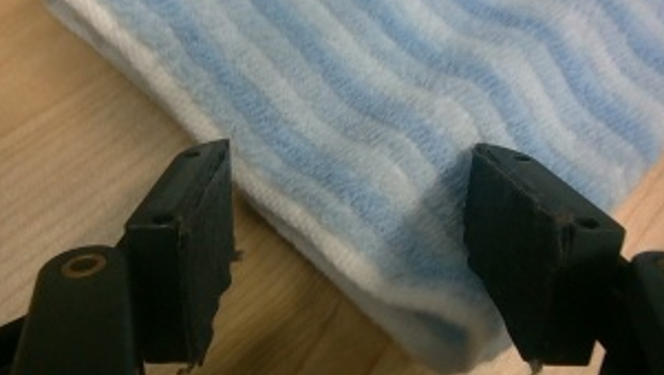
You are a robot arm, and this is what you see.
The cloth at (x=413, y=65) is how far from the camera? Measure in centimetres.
12.1 centimetres.
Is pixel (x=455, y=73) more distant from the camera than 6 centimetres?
Yep.
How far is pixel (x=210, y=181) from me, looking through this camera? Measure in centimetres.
8.1 centimetres.
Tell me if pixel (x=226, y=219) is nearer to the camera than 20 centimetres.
Yep.
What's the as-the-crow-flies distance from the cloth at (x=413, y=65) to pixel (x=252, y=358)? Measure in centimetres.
8.1 centimetres.
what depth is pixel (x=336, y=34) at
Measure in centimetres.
12.1 centimetres.
